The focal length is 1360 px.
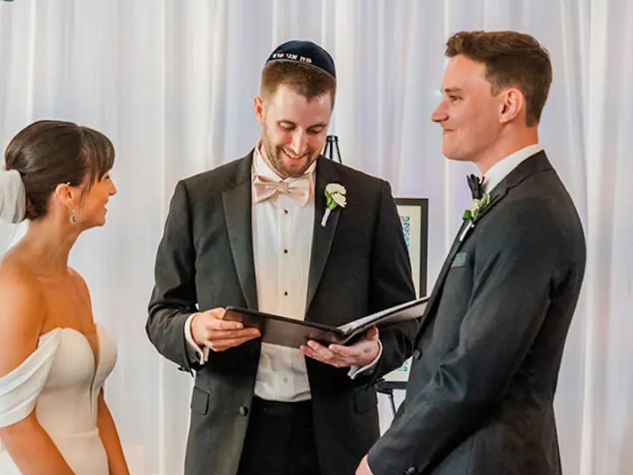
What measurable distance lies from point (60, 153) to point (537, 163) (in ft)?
3.46

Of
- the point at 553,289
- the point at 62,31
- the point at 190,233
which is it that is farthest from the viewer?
the point at 62,31

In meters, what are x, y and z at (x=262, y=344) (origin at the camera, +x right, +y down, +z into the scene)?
(-0.13, 0.26, 3.28)

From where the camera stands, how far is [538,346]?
286cm

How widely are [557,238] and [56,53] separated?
2220 millimetres

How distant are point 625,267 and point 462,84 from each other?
1.84 m

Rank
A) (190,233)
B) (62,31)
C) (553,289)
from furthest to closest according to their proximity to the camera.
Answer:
(62,31) → (190,233) → (553,289)

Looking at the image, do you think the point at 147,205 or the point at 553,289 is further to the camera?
the point at 147,205

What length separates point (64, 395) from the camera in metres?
3.04

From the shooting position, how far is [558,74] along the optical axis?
4512 millimetres

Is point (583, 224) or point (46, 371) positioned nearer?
point (46, 371)

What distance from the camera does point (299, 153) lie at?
3263mm

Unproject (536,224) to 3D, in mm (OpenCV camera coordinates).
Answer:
(447, -27, 2783)

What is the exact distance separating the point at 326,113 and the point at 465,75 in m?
0.48

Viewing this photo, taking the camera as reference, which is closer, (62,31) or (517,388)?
(517,388)

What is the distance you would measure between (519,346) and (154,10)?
2.17m

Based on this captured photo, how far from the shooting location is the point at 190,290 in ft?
11.1

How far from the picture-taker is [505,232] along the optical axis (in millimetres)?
2795

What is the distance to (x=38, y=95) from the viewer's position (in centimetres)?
445

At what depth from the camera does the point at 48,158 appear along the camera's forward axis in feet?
9.92

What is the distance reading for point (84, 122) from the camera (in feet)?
14.7

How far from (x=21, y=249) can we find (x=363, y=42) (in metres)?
1.83

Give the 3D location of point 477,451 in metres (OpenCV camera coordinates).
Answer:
(0.33, 0.44, 2.82)
